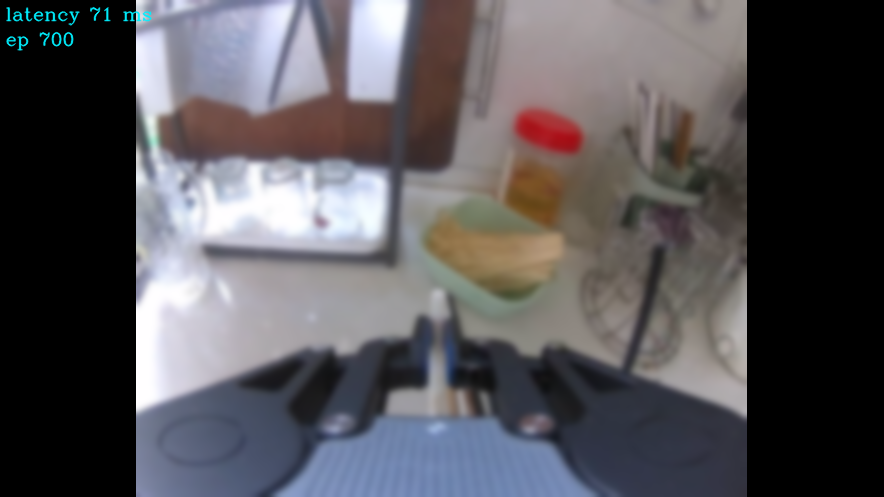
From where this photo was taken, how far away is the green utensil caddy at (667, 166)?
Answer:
Around 42.3 centimetres.
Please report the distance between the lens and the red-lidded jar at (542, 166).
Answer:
The red-lidded jar at (542, 166) sits about 39.5 centimetres away.
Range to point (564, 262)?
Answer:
Depth: 45.0 centimetres.
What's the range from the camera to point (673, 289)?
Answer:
About 38.6 centimetres.
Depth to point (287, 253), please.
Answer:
Roughly 36.7 centimetres from the viewpoint.
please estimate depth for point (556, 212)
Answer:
Point (556, 212) sits about 44.5 centimetres away.
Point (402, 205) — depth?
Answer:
That's 48.5 centimetres.
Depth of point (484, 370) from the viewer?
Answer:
9.9 centimetres, roughly.
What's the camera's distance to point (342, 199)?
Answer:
Around 38.1 centimetres.
